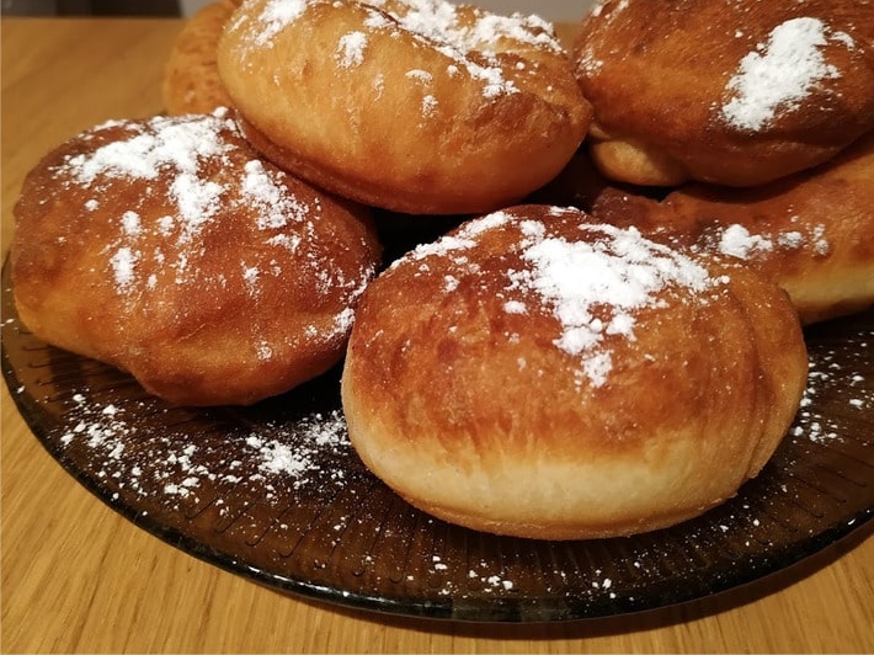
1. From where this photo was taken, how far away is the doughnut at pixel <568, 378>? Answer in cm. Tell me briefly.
The doughnut at pixel <568, 378> sits 24.0 centimetres from the camera.
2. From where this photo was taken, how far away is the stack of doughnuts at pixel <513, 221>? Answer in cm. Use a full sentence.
The stack of doughnuts at pixel <513, 221> sits 27.7 centimetres from the camera.
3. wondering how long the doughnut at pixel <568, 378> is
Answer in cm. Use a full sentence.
Lengthwise, the doughnut at pixel <568, 378> comes in at around 9.2 centimetres.
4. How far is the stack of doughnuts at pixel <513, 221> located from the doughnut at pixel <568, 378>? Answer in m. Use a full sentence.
Measured in 3D, the distance from the stack of doughnuts at pixel <513, 221> to the doughnut at pixel <568, 378> is 0.050 metres.
